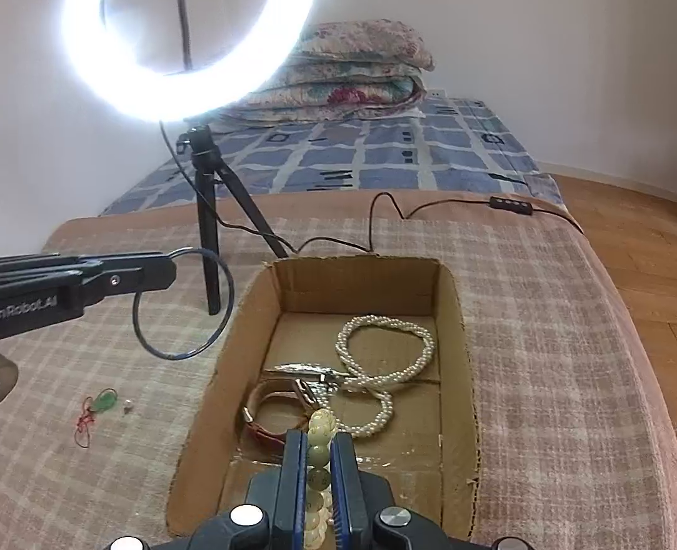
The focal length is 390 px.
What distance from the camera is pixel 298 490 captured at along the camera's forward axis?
0.082 metres

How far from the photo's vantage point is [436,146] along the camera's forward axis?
860 mm

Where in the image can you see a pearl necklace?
[386, 355]

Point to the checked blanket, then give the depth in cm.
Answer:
[89, 374], 34.8 cm

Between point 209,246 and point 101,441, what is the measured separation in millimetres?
232

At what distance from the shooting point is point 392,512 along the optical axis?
74 millimetres

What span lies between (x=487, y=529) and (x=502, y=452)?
0.063 m

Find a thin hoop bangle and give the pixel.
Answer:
(182,304)

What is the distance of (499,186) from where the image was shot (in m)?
0.663

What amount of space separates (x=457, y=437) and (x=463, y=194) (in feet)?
1.495

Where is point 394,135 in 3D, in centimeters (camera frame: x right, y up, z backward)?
(15.0, 37.2, -96.5)

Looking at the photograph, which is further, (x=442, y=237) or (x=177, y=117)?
(x=442, y=237)

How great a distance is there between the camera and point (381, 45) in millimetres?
948

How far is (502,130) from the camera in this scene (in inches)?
40.18

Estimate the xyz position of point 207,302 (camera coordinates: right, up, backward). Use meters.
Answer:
(-0.150, -0.029, -0.424)

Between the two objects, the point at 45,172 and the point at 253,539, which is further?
the point at 45,172

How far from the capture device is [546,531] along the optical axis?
190 mm

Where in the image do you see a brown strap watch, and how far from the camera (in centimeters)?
(274, 411), 29.2 centimeters

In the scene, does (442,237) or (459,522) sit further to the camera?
(442,237)

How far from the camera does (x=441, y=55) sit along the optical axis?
4.500ft

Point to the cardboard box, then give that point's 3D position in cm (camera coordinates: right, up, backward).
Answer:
[455, 304], at (9.1, -2.1, -29.1)

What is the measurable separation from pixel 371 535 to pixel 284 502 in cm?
2.1
